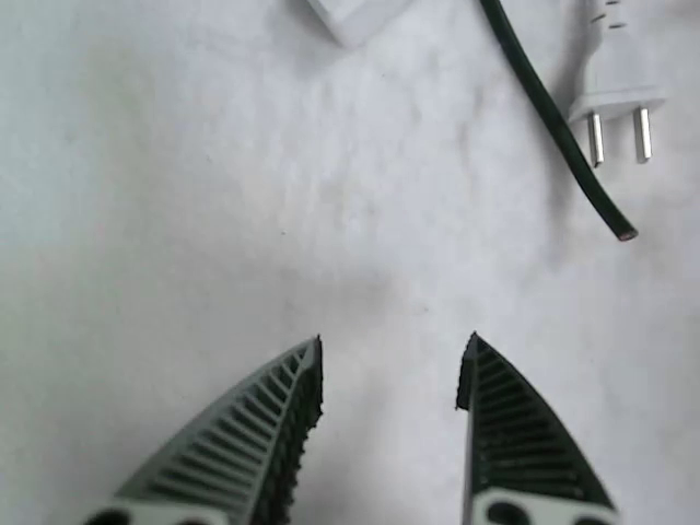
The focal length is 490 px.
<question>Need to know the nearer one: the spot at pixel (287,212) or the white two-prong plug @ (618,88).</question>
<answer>The white two-prong plug @ (618,88)</answer>
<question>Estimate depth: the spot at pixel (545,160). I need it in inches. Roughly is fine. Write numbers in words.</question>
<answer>Six inches</answer>
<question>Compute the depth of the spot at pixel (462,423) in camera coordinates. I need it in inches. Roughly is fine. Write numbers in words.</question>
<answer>Six inches</answer>
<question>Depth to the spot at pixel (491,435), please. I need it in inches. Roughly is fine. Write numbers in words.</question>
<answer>Four inches</answer>
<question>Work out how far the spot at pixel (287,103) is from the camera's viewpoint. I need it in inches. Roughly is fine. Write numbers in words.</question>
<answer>Six inches</answer>
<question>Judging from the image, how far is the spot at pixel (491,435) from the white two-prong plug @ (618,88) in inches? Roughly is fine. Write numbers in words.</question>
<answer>Four inches</answer>
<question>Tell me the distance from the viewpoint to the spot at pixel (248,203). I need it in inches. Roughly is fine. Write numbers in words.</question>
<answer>Six inches</answer>
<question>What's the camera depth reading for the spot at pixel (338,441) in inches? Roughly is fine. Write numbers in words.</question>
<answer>Six inches</answer>
